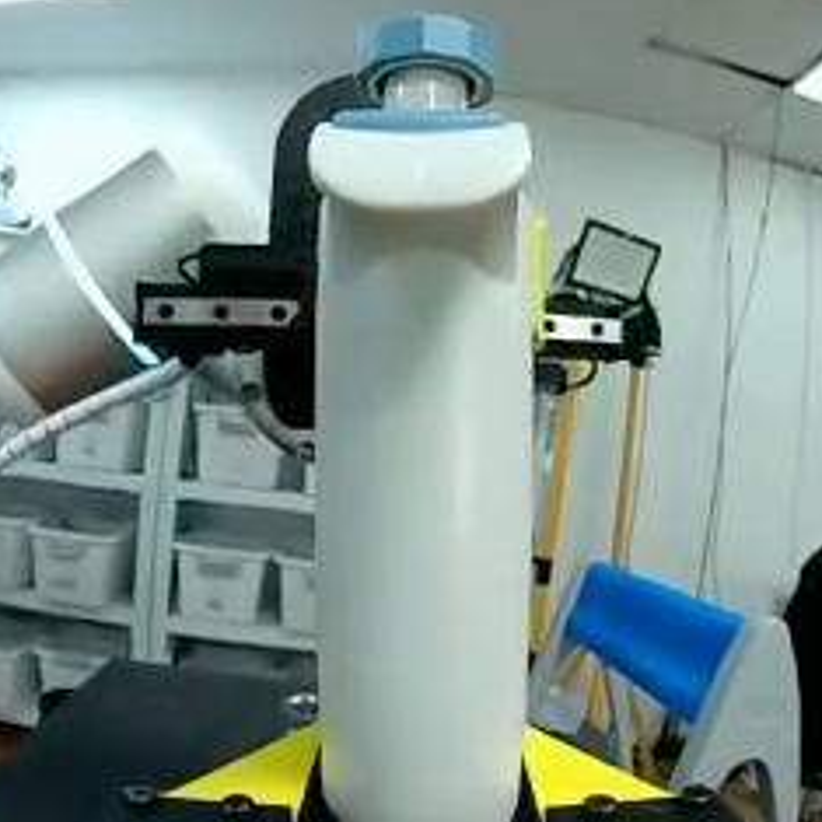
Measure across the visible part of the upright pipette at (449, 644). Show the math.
True size: about 2.2 cm
Endpoints: (321, 646), (528, 644)
Apparent size = sqrt((528 - 321)^2 + (646 - 644)^2) = 207 px
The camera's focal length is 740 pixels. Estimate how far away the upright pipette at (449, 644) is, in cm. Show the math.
Distance from the camera = focal length * true size / apparent size = 740 * 2.2 / 207 = 7.9 cm
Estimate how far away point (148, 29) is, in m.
2.36
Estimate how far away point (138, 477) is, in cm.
213.2
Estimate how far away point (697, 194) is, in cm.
285.1
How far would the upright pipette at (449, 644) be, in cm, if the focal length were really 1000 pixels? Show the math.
Distance from the camera = focal length * true size / apparent size = 1000 * 2.2 / 207 = 10.6 cm
